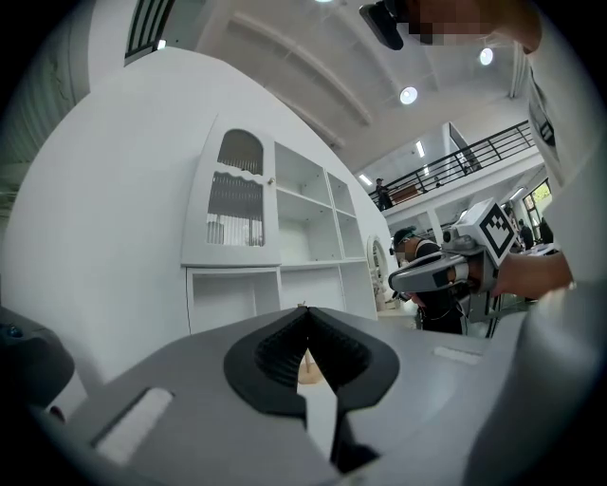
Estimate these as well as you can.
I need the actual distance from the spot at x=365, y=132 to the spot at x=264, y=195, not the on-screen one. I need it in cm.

594.8

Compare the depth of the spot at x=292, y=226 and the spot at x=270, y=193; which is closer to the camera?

spot at x=270, y=193

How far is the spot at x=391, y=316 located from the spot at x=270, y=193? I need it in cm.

131.7

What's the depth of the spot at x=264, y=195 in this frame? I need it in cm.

49.6

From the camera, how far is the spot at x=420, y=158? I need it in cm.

425.1

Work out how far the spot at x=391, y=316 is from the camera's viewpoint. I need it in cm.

104.4

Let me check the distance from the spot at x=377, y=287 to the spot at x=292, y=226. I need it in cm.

94.1

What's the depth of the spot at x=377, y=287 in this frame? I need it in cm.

118.3

